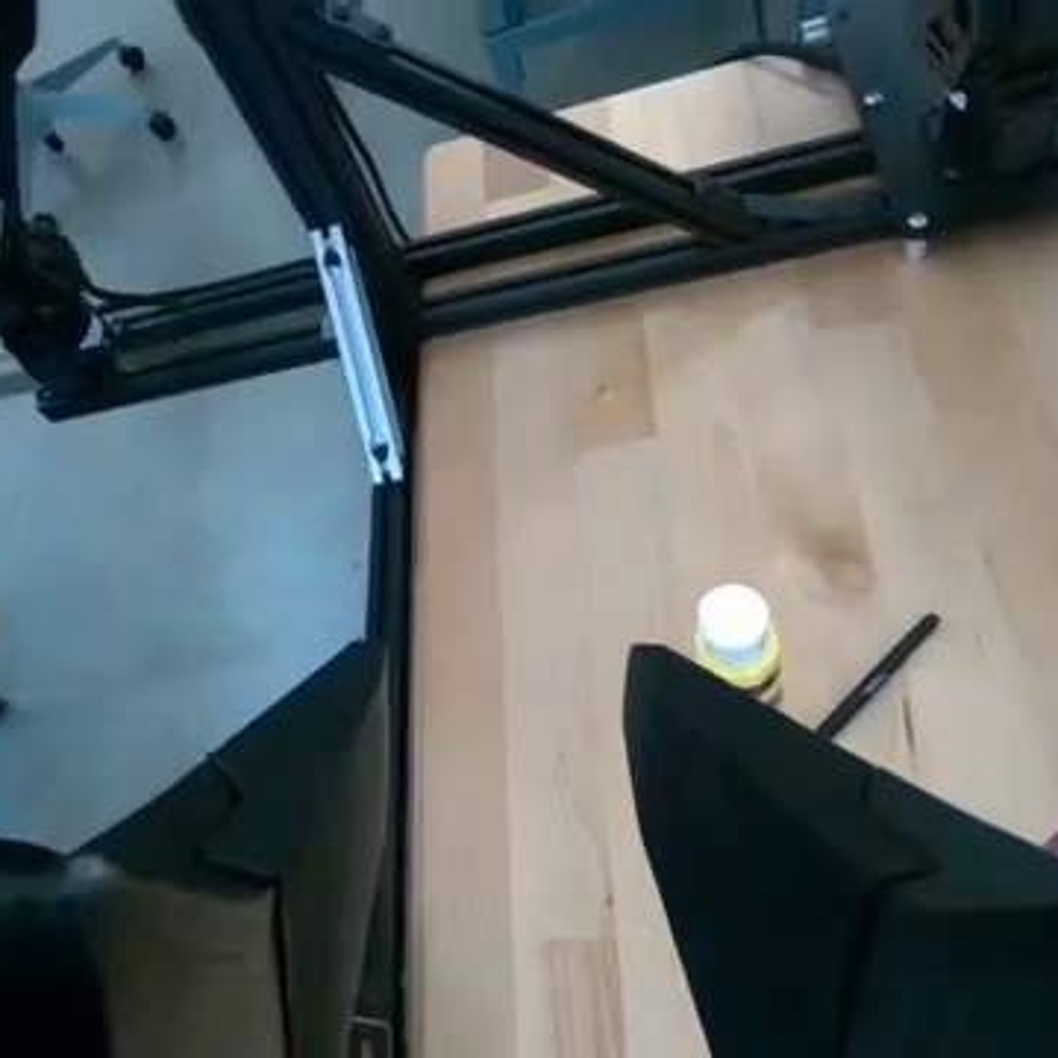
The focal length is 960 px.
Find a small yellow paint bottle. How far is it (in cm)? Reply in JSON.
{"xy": [736, 636], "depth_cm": 36.6}
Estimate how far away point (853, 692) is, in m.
0.434
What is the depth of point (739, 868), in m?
0.076
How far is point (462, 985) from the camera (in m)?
0.431
